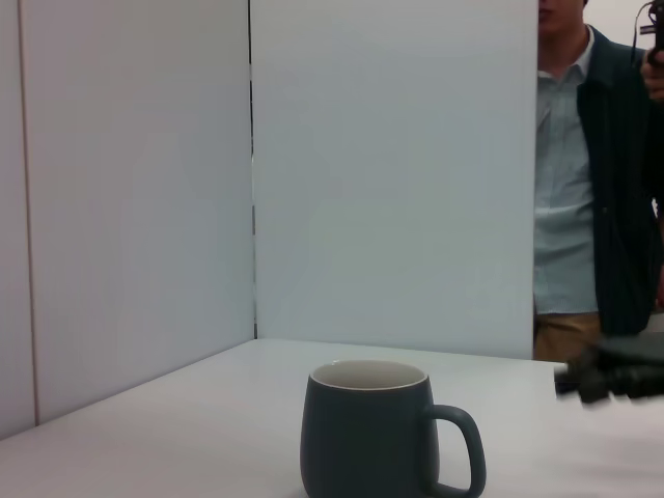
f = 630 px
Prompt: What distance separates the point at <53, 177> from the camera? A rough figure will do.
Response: about 58 cm

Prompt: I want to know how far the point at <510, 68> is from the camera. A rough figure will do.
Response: about 78 cm

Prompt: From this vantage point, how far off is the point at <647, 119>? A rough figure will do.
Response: about 94 cm

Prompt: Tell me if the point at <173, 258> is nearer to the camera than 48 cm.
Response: no

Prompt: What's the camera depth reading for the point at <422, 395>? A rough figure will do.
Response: about 40 cm

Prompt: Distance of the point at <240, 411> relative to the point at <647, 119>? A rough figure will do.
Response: about 74 cm

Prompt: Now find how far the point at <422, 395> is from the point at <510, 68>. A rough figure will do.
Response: about 52 cm

